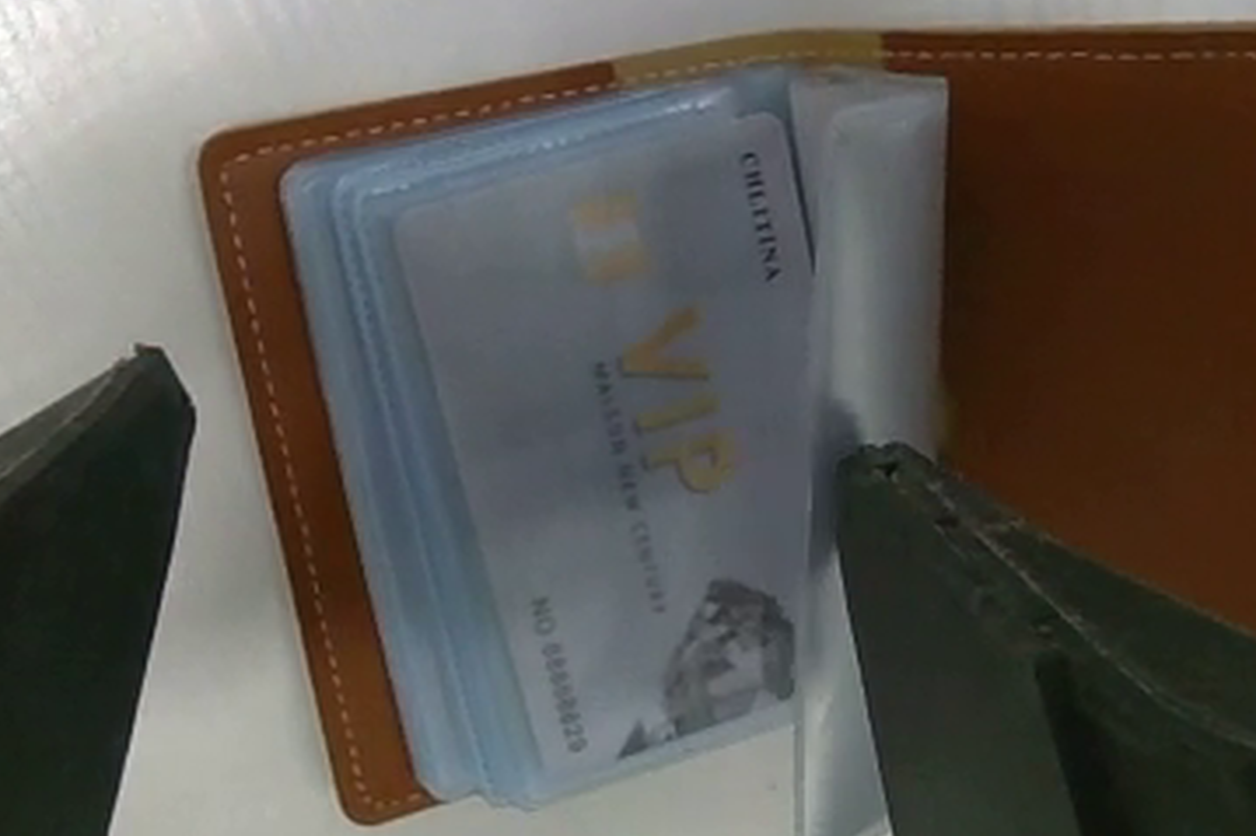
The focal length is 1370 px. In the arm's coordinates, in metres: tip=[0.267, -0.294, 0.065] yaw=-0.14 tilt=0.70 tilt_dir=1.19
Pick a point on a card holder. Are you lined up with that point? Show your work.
Card holder: pixel (1156, 183)
Spot straight below the gripper: (463, 390)
Gap right in the image: about 0.069 m
Gap up in the image: about 0.031 m
Image right, in the arm's axes = (cos(yaw), sin(yaw)) = (cos(-0.14), sin(-0.14)) = (0.990, -0.140)
Image up, in the arm's axes = (-sin(yaw), cos(yaw)) = (0.140, 0.990)
Move = gap right * image right + gap up * image up = 0.069 * (0.990, -0.140) + 0.031 * (0.140, 0.990) = (0.073, 0.021) m
Target = tip + move = (0.267, -0.294) + (0.073, 0.021) = (0.340, -0.273) m
Length of the move = sqrt(0.073^2 + 0.021^2) = 0.076 m
Lined up (within 0.02 m)? 0.076 >= 0.02, so no
